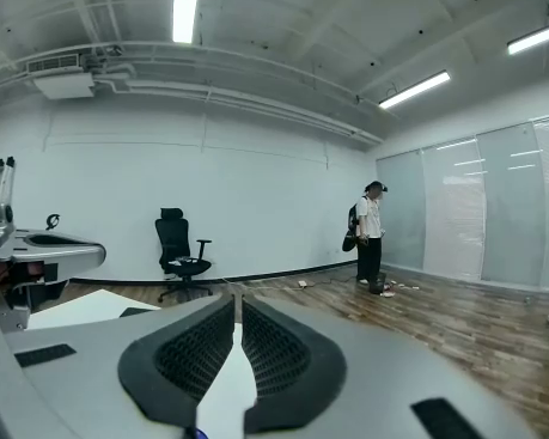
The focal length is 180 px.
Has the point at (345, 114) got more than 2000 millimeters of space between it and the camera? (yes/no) yes
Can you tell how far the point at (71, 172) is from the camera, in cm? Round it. about 153 centimeters
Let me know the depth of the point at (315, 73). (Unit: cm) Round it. about 285 centimeters
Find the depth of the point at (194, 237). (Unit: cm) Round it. about 250 centimeters
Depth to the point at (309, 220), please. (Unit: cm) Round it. about 347 centimeters
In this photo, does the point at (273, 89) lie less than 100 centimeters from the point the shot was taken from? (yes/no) no
